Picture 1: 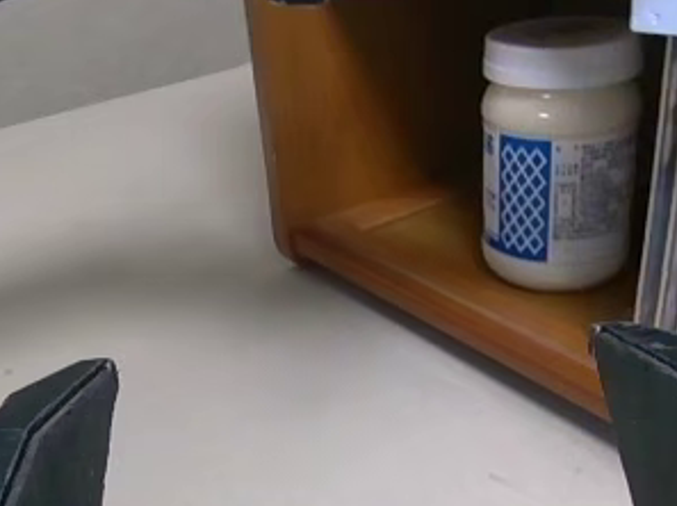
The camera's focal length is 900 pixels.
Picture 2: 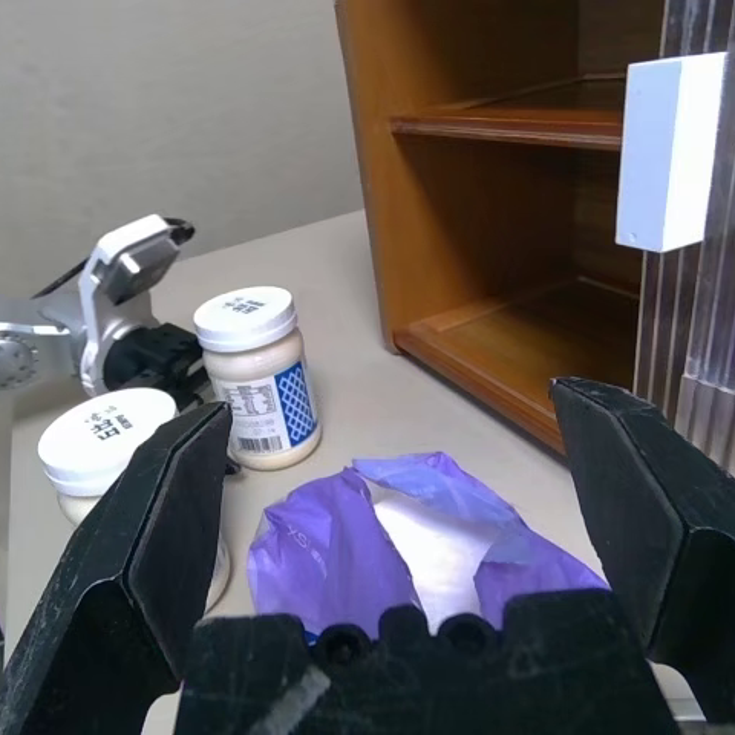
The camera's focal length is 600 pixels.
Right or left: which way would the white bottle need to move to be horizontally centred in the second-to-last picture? left
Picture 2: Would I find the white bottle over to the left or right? left
